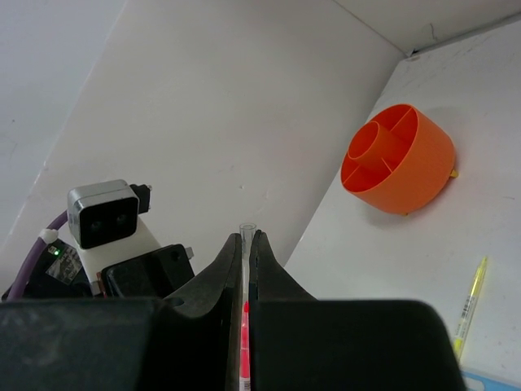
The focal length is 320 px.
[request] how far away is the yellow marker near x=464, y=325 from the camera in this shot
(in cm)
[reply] 33.5 centimetres
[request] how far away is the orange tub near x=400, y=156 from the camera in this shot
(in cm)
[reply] 42.8 centimetres
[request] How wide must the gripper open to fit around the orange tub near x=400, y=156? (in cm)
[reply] 13.5 centimetres
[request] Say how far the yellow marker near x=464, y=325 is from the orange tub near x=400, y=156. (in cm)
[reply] 21.3 centimetres
